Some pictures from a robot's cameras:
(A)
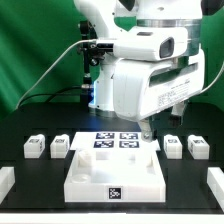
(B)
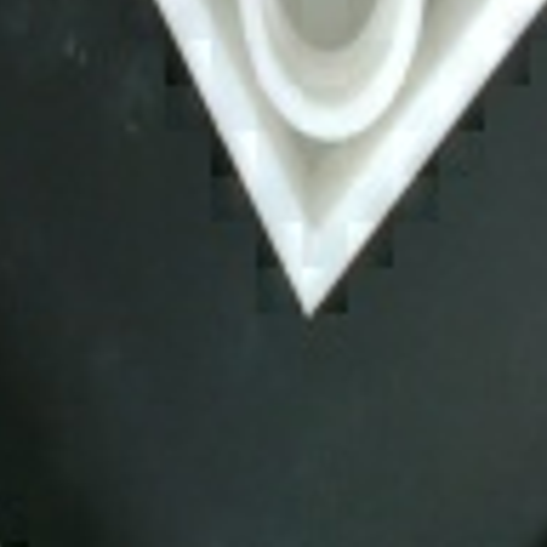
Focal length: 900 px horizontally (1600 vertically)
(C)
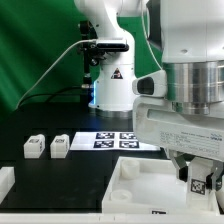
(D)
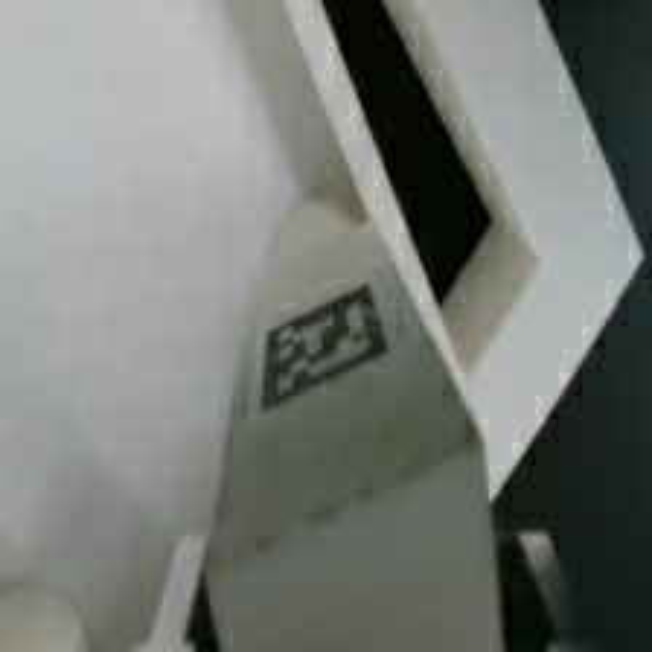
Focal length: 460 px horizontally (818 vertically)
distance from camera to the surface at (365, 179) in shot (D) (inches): 4.0
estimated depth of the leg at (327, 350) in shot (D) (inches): 2.8
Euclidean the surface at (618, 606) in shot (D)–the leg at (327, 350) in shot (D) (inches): 6.1
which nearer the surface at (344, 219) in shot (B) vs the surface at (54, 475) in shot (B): surface at (344, 219) in shot (B)
